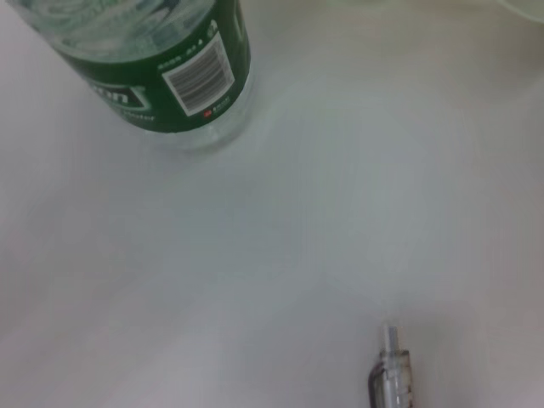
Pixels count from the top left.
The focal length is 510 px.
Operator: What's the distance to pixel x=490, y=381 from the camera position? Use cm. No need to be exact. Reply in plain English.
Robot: Close to 19 centimetres.
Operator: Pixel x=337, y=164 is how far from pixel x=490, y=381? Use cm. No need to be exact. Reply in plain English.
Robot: Looks like 10 centimetres.
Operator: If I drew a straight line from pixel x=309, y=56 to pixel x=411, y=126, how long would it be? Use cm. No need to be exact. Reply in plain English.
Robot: They're about 5 centimetres apart.
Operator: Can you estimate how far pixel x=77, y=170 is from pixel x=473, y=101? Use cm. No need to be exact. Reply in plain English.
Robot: My estimate is 17 centimetres.
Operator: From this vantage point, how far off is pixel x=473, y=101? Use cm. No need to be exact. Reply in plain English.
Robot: Pixel x=473, y=101 sits about 21 centimetres away.
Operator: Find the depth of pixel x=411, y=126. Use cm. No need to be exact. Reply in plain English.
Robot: That's 21 centimetres.
